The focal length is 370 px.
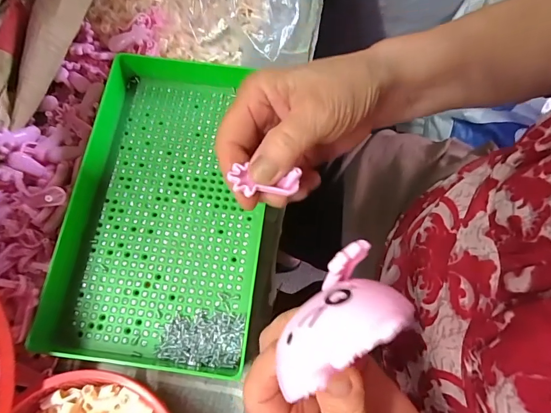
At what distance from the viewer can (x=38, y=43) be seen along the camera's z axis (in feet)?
0.98

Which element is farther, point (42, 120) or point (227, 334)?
point (42, 120)

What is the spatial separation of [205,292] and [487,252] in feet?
0.68

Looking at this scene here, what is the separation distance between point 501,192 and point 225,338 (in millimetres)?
216

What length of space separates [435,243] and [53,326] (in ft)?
0.99

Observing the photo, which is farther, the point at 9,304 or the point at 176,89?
the point at 176,89

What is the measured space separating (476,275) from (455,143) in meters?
0.27

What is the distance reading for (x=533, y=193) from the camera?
22.5cm

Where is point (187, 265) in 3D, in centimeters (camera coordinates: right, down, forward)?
(-7.0, 4.7, 28.8)

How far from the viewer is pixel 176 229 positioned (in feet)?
0.97

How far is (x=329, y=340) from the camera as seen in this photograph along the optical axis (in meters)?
0.12

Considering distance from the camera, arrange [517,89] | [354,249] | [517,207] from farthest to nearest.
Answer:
[517,89]
[517,207]
[354,249]

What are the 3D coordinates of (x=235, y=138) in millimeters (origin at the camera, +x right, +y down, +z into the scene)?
(-23, -39, 209)

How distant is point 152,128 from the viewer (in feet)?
1.06

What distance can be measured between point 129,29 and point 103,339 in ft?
0.88

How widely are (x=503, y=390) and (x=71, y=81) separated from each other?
0.39 metres

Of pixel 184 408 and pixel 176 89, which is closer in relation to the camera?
pixel 184 408

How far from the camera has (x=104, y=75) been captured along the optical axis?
336 millimetres

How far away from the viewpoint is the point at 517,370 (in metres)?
0.18

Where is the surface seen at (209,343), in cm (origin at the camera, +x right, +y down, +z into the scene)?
(-4.7, 9.9, 26.3)

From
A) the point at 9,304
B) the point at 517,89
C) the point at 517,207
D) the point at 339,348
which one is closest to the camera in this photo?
the point at 339,348

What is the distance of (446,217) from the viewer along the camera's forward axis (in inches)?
12.18

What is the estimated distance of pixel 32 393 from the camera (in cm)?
23.0
